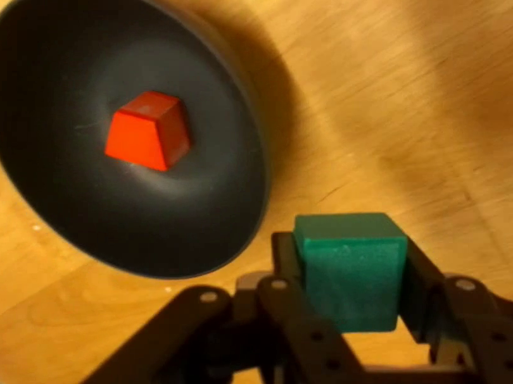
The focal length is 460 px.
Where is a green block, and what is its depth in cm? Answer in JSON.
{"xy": [352, 285], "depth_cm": 14.6}
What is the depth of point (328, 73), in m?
0.260
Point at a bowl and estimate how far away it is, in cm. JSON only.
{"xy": [45, 81], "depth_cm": 27.7}
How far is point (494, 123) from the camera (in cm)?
24.9
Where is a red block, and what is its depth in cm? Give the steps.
Position in the image: (144, 133)
Endpoints: (141, 165), (162, 94)
Apparent span = √((162 − 141)² + (165 − 94)²) = 74 px
Physical span ≈ 4.5 cm
Depth = focal length × physical span ÷ apparent span = 460 × 4.5 ÷ 74 = 28.0 cm
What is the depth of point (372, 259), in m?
0.143
